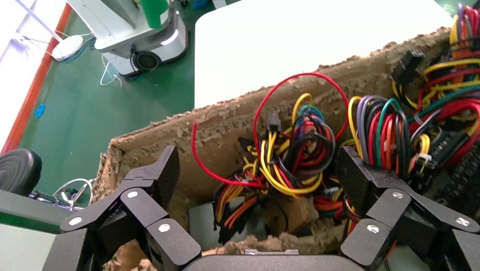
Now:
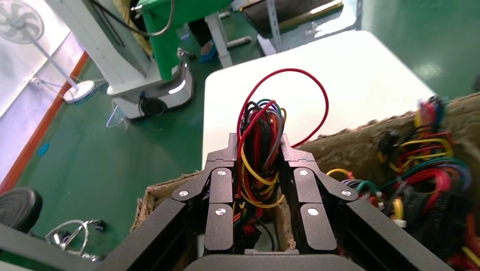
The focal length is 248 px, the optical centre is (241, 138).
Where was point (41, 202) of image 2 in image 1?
[40, 163]
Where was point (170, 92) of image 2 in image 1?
[162, 43]
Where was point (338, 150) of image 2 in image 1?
[343, 83]
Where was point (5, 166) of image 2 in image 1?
[4, 128]
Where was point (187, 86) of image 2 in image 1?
[181, 36]
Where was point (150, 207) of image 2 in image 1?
[116, 162]
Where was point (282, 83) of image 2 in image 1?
[281, 22]
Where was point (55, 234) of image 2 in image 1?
[62, 192]
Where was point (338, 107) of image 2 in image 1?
[344, 47]
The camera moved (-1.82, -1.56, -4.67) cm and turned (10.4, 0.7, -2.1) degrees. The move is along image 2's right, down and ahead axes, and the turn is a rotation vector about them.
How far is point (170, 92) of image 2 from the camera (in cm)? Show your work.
In image 1: (162, 43)
Lens distortion: small
Corrected for the turn = (162, 43) rotated by (-10.4, -0.7, 2.1) degrees = (165, 89)
Shift in x = 165 − 170 = -5 px, too small to triangulate
Depth by eye ≈ 184.5 cm
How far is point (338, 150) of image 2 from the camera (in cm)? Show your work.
In image 1: (343, 83)
Lens distortion: small
Corrected for the turn = (343, 83) rotated by (-10.4, -0.7, 2.1) degrees = (338, 133)
Shift in y = 133 − 150 = -17 px
Pixels from centre = 133 − 138 = -5 px
Depth = (focal length × move down − pixels from centre × move ahead) ÷ shift = (248 × (-1.56) − (-5) × (-4.67)) ÷ (-17) = (-386.88 − 23.35) ÷ (-17) = -410.23 ÷ (-17) = 24.1 cm
